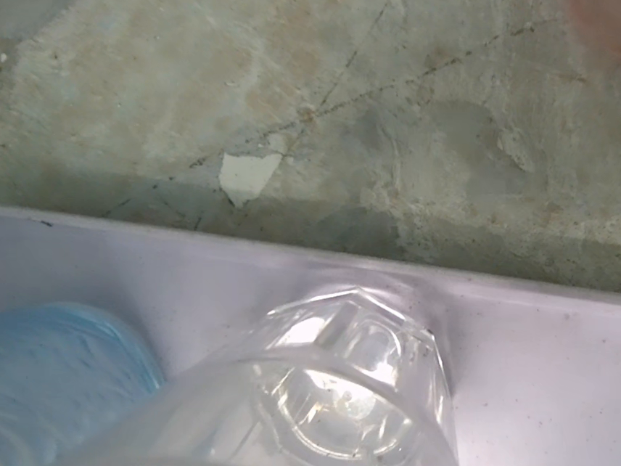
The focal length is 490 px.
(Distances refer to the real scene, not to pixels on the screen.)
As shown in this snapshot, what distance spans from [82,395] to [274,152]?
8.1cm

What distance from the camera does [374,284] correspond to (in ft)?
0.515

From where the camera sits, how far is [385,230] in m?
0.157

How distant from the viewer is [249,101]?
0.546 feet

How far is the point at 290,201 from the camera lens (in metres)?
0.165

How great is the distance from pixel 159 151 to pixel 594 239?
0.457 feet

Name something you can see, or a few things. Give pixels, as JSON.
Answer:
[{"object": "clear glass", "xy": [323, 445]}]

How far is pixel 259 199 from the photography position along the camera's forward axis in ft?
0.553

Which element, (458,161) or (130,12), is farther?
(130,12)

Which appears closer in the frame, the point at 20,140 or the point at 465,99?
the point at 465,99

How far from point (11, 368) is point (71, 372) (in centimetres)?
1.3

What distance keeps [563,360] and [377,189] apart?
78 millimetres

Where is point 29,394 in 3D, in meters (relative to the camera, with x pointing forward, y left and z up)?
(0.141, 0.063, -0.037)

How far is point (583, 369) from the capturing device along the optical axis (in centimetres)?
13.7

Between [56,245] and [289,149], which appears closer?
[289,149]

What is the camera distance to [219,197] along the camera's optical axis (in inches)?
6.79

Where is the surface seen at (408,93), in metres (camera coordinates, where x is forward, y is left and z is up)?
(0.151, -0.030, 0.040)

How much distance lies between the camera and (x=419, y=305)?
0.153 meters
